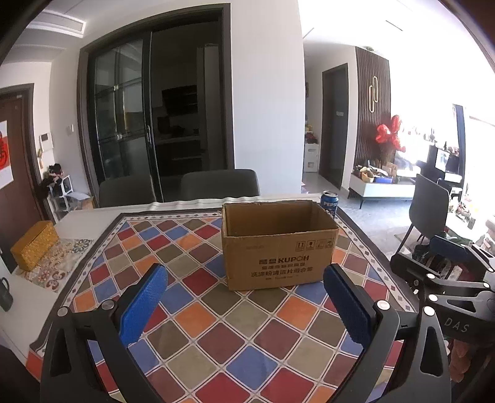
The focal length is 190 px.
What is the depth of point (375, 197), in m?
2.126
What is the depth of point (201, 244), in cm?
55.2
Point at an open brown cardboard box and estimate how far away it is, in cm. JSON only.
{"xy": [278, 251], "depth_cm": 34.4}
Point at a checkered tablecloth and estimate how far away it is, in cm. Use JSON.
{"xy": [217, 325], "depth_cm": 31.7}
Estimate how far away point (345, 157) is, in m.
2.532
